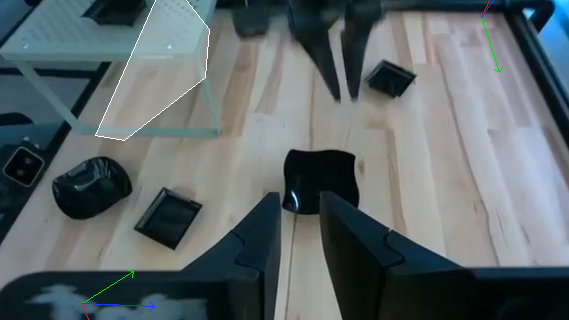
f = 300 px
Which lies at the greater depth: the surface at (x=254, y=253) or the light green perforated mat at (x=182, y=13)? The light green perforated mat at (x=182, y=13).
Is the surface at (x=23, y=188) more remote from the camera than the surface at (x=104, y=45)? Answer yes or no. Yes.
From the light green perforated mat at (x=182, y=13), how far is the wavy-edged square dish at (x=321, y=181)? Approximately 10.4 inches.
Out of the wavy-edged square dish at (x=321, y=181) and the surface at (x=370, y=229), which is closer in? The surface at (x=370, y=229).
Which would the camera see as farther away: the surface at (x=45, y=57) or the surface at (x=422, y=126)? The surface at (x=422, y=126).
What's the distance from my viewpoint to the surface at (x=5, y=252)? Approximately 14.3 inches.
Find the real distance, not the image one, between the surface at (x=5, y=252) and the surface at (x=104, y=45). Approximately 11.1 inches.
